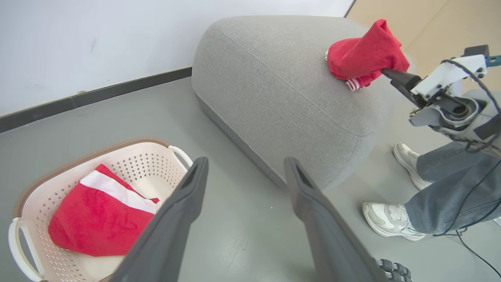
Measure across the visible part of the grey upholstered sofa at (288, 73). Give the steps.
Actual span ≈ 51.3 cm
Opposite edges: (232, 17), (368, 154)
Apparent span = √((368 - 232)² + (154 - 17)²) = 193 px
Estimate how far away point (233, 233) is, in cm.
52.2
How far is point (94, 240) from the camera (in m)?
0.38
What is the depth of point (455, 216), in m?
0.56
